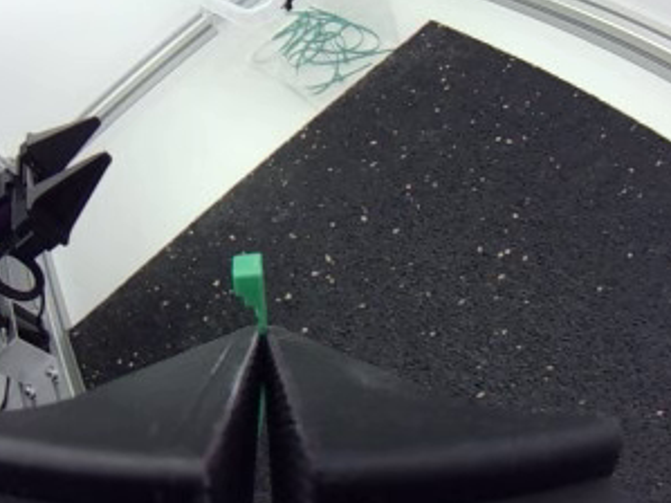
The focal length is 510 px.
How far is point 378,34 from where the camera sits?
596 mm

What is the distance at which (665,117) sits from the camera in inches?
16.39

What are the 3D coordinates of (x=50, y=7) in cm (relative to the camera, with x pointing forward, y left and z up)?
(63.3, 43.4, 37.4)

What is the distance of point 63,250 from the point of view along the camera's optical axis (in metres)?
0.654

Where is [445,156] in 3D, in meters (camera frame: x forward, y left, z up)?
(0.480, -0.107, 0.090)

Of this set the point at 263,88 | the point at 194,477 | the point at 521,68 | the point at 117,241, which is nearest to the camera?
the point at 194,477

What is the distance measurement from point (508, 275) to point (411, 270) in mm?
84

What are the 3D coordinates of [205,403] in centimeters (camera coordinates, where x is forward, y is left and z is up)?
(5.9, 1.5, -1.9)

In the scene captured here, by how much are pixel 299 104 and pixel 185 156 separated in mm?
170

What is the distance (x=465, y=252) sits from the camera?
0.426 meters

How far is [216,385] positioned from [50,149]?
1.509 feet

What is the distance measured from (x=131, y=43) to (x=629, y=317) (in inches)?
31.54

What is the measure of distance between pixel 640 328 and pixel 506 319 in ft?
0.362

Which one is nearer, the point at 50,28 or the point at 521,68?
the point at 521,68

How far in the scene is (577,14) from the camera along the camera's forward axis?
48.1 centimetres

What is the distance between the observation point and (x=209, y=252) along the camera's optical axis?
0.531 m

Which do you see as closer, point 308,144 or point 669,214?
point 669,214

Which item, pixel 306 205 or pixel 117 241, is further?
pixel 117 241

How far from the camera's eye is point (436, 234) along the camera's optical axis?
1.459 ft

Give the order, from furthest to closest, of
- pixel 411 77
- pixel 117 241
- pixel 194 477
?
pixel 117 241
pixel 411 77
pixel 194 477

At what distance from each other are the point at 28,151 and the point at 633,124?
58.0 centimetres

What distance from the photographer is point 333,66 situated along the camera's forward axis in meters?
0.616

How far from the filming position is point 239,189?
56.2 cm
